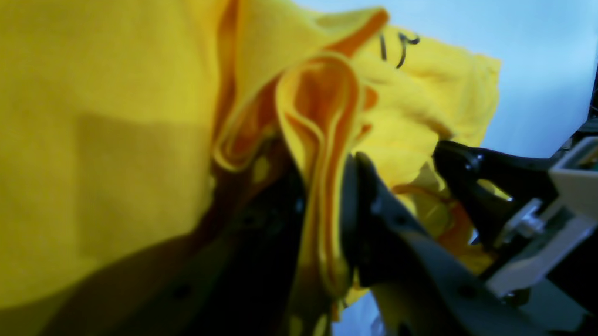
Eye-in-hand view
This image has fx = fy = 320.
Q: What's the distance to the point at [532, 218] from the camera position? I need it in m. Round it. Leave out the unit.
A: 0.19
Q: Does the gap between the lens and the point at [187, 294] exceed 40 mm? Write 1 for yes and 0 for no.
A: 1
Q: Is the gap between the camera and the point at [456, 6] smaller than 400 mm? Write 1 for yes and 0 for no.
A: 1
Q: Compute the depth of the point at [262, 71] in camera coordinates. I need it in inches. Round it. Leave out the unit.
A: 4
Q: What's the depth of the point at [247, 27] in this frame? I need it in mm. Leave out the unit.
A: 112
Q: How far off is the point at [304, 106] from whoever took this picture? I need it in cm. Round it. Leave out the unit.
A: 11
